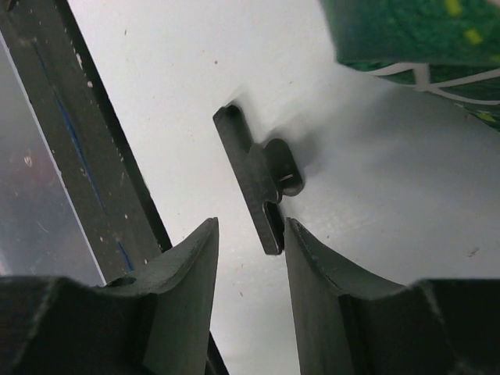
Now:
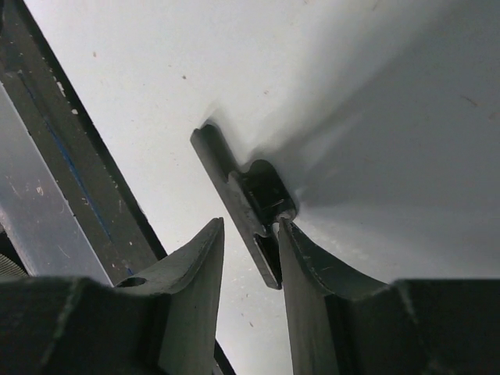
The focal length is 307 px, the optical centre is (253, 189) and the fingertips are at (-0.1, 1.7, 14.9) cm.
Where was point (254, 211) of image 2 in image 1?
[267, 181]
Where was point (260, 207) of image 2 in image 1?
[272, 178]
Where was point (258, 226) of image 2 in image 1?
[270, 193]
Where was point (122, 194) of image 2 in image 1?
[126, 166]
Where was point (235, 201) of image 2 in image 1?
[249, 173]
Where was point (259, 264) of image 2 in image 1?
[262, 229]
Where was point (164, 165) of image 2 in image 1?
[179, 140]
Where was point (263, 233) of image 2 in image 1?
[272, 200]
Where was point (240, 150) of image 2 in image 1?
[259, 130]
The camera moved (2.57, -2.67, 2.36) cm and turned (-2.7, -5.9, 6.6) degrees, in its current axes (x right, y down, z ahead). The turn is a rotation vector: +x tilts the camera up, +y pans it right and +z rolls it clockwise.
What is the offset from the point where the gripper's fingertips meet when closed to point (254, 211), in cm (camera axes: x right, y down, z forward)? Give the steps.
In image 1: (267, 181)
Lens distortion: small
Without the rotation = (267, 181) rotated by (2.7, 5.9, -6.6) degrees = (297, 163)
Shift in y = 163 - 211 = -48 px
Pixels from centre = 163 - 189 = -26 px
Depth = (focal length * move down - pixels from centre * move ahead) / shift = (307 * (-2.67) - (-26) * 2.36) / (-48) = (-819.69 - (-61.36)) / (-48) = -758.33 / (-48) = 15.8 cm
Right of the camera = (x - centre x) * depth / focal length = (254 - 253) * 15.8 / 307 = 0.1 cm
Down from the camera = (y - centre y) * depth / focal length = (211 - 189) * 15.8 / 307 = 1.1 cm
Offset = (right, down, depth) - fingertips = (0.1, 1.1, 15.8) - (-0.1, 1.7, 14.9) = (0.2, -0.6, 0.9) cm
Would closing now pinch that exact spot? maybe
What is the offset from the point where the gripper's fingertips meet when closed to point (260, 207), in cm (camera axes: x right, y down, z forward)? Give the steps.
In image 1: (272, 178)
Lens distortion: small
Without the rotation = (272, 178) rotated by (2.7, 5.9, -6.6) degrees = (302, 159)
Shift in y = 159 - 207 = -48 px
Pixels from centre = 159 - 189 = -30 px
Depth = (focal length * move down - pixels from centre * move ahead) / shift = (307 * (-2.67) - (-30) * 2.36) / (-48) = (-819.69 - (-70.8)) / (-48) = -748.89 / (-48) = 15.6 cm
Right of the camera = (x - centre x) * depth / focal length = (260 - 253) * 15.6 / 307 = 0.4 cm
Down from the camera = (y - centre y) * depth / focal length = (207 - 189) * 15.6 / 307 = 0.9 cm
Offset = (right, down, depth) - fingertips = (0.4, 0.9, 15.6) - (-0.1, 1.7, 14.9) = (0.5, -0.8, 0.7) cm
Would closing now pinch that exact spot? maybe
